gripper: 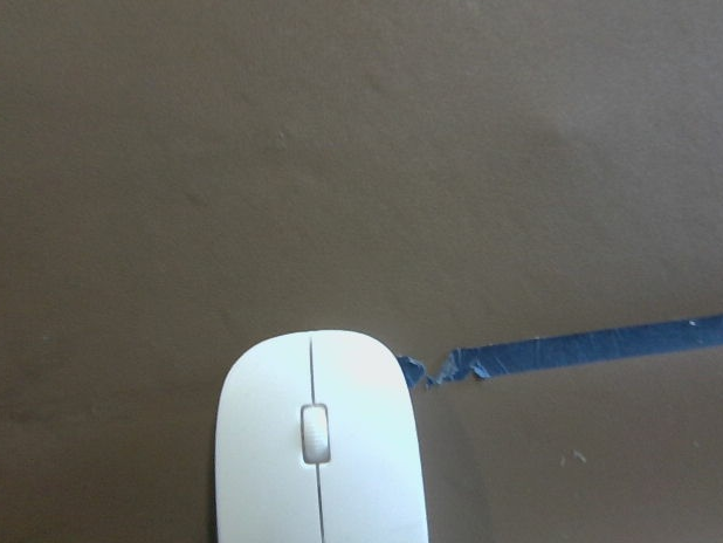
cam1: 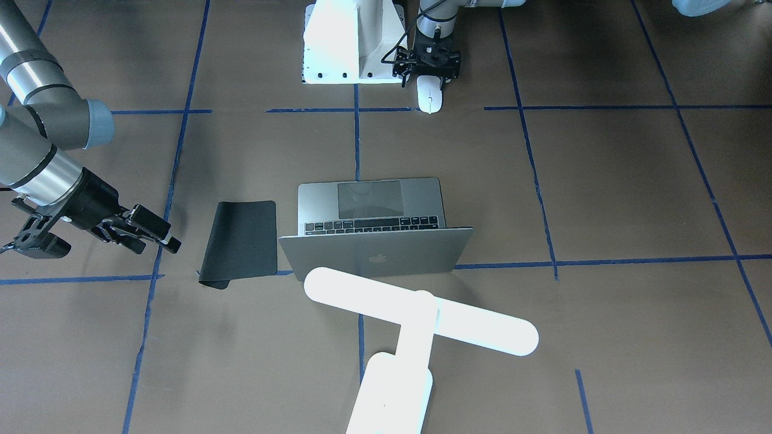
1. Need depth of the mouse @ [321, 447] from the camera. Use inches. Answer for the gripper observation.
5.8
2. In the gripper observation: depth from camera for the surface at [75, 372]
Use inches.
6.6
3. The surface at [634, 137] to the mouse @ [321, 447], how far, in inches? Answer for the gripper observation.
5.3
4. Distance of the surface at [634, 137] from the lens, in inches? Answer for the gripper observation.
6.8
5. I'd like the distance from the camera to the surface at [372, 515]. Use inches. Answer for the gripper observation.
5.7
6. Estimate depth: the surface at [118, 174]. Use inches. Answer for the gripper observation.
6.7
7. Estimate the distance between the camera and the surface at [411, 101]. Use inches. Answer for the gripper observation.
6.7
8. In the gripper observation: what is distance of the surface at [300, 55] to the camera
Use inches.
6.7
